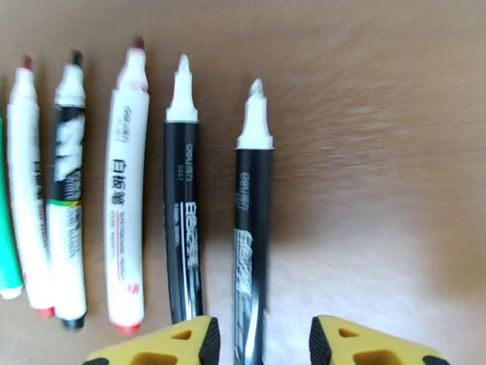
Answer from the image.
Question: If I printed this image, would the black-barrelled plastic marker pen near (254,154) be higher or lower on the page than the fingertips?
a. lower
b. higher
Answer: b

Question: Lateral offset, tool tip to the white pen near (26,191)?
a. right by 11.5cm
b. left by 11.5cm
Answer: b

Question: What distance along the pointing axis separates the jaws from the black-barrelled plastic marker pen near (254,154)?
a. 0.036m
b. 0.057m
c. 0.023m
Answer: b

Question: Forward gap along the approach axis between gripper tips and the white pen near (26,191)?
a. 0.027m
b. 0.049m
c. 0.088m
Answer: b

